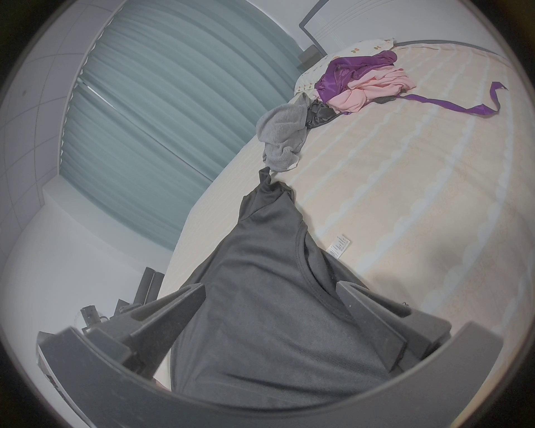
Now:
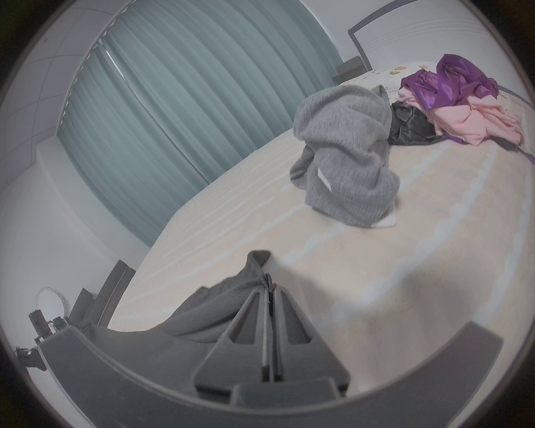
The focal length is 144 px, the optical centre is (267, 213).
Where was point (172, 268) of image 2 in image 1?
[206, 231]
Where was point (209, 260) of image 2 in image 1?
[229, 212]
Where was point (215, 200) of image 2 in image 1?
[223, 187]
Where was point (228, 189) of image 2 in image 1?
[231, 177]
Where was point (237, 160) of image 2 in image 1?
[232, 156]
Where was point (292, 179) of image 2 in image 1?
[264, 160]
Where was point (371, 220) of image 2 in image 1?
[285, 167]
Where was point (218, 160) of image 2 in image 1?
[215, 160]
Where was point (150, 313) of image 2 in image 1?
[196, 259]
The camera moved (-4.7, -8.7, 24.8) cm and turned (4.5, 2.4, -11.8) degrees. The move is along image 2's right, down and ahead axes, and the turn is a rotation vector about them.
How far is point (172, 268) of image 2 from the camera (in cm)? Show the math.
Match in image 1: (206, 231)
Lens distortion: too large to triangulate
Depth ≈ 34.3 cm
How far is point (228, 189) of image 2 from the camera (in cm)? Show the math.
Match in image 1: (231, 177)
Lens distortion: small
Without the rotation = (231, 177) rotated by (-4.5, -2.4, 11.8) degrees = (232, 181)
Parallax in y = 181 - 189 = -8 px, too small to triangulate
Depth ≈ 56.7 cm
